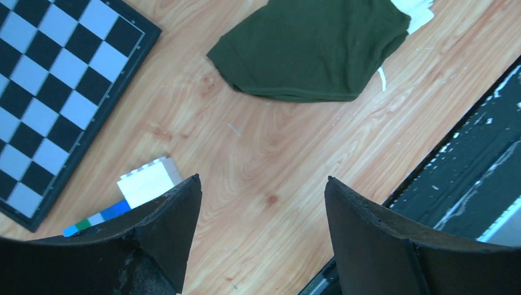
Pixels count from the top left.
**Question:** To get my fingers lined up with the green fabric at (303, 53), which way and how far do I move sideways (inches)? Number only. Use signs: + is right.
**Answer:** 1.8

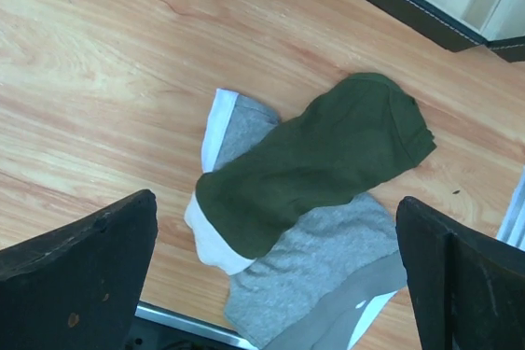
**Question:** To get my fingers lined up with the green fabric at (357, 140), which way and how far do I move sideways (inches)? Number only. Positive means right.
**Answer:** 2.4

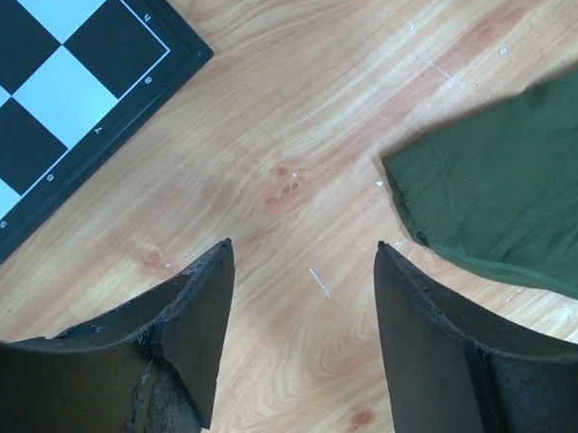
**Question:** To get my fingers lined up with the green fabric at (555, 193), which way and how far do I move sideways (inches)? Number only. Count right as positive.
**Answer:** 5.9

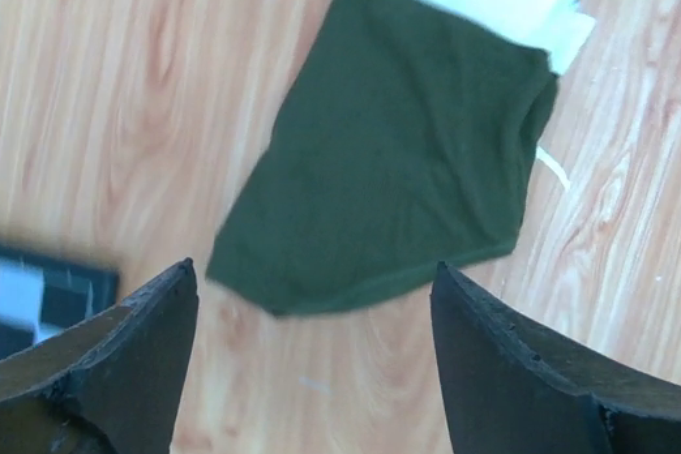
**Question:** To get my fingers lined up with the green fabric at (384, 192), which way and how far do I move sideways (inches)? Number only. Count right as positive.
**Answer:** 1.5

